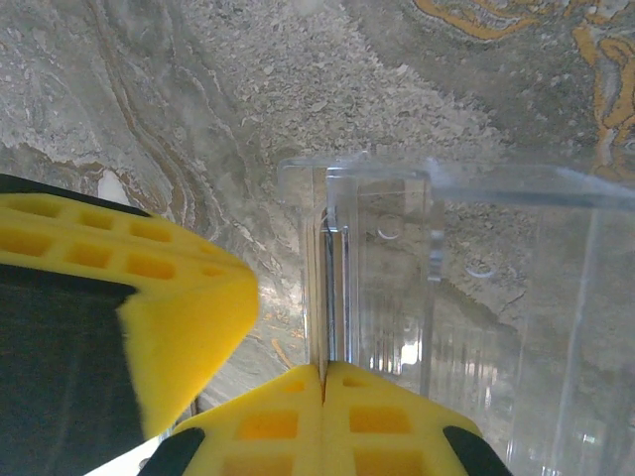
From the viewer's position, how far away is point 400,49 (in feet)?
0.382

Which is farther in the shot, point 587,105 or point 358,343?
point 358,343

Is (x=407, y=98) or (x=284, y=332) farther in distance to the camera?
(x=284, y=332)

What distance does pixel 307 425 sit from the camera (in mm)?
64

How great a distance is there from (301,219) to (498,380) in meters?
0.089

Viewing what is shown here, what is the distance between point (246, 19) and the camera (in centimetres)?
13.4

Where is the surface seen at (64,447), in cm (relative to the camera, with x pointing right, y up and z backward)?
(-4.9, -4.1, -7.4)

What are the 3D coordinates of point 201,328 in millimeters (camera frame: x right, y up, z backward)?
(-26, -20, -86)

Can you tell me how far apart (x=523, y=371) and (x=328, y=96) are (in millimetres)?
112

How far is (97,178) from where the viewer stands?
18.7 cm

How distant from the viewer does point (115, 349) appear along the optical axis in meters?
0.071

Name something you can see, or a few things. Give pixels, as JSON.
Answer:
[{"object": "clear box", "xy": [476, 278]}]

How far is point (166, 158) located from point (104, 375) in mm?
114

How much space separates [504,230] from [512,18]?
2.32 inches

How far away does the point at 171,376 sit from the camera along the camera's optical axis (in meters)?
0.080

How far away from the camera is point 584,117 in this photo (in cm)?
10.2

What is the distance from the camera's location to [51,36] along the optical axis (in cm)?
17.5

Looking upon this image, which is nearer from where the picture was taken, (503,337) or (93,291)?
(93,291)
